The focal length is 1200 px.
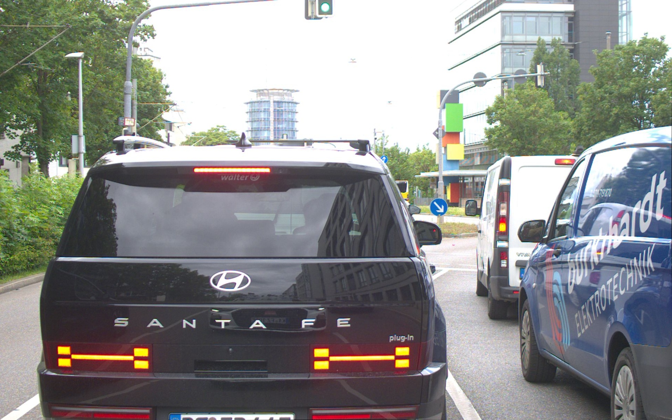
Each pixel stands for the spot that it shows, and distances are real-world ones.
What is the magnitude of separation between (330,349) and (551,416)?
3.64 metres

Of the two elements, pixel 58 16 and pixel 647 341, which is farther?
pixel 58 16

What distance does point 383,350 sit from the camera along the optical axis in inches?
194

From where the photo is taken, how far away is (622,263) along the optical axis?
6.64m

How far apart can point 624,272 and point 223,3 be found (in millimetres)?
22971

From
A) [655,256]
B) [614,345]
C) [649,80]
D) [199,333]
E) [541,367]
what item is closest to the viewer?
[199,333]

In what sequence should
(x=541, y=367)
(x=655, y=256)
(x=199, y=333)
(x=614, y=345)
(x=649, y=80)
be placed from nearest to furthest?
(x=199, y=333)
(x=655, y=256)
(x=614, y=345)
(x=541, y=367)
(x=649, y=80)

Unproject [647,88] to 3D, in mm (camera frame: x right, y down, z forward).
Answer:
(16750, -6229, 63972)

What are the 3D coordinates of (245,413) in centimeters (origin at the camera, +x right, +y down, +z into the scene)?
(-36, 83, 485)

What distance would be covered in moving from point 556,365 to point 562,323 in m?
0.90

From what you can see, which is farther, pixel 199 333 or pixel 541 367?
pixel 541 367

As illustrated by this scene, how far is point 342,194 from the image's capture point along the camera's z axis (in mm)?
4992

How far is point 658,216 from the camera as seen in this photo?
6.25m

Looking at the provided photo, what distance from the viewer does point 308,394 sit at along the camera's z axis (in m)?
4.93

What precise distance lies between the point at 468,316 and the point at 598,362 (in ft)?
24.3

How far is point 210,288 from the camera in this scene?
4.83 m

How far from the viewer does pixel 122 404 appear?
4.96 meters

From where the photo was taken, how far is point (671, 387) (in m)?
5.66

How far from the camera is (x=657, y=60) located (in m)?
65.0

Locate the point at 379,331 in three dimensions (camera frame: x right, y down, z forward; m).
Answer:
(0.19, 0.51, 4.90)

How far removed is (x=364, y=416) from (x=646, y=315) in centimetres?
190

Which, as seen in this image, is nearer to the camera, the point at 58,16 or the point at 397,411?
the point at 397,411

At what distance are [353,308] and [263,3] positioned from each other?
79.4 ft
